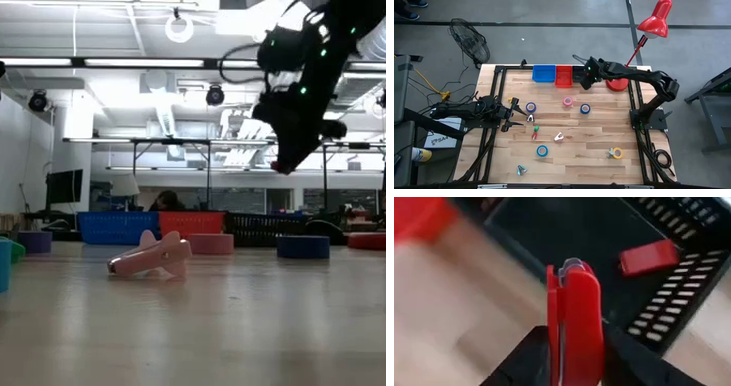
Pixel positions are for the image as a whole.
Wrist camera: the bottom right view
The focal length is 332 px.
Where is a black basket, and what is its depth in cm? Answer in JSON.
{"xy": [623, 219], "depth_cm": 24.8}
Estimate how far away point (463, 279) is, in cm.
23.9
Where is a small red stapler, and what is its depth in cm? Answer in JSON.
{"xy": [573, 328], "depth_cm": 9.8}
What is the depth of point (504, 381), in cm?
6.7
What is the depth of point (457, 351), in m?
0.23
